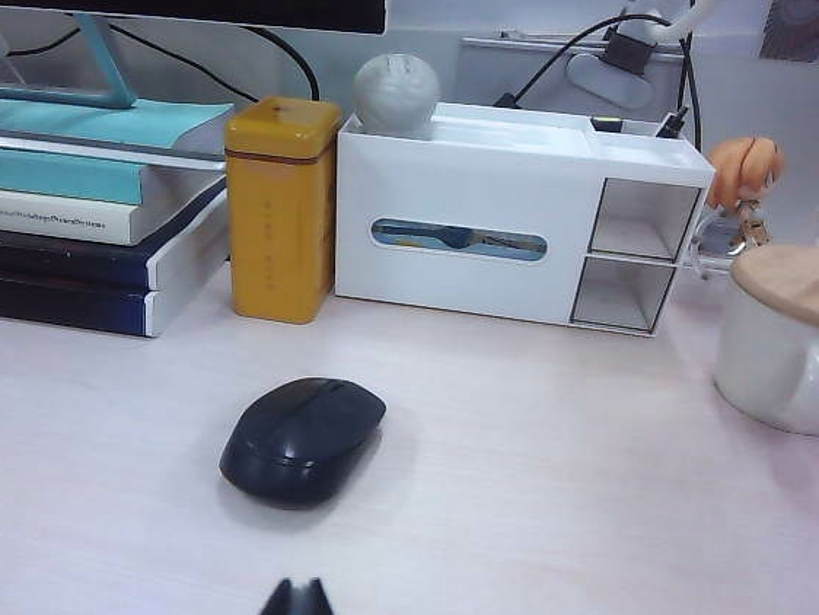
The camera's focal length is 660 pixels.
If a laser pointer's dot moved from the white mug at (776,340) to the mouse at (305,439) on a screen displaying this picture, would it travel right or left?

left

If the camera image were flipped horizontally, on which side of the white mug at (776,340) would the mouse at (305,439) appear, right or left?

right

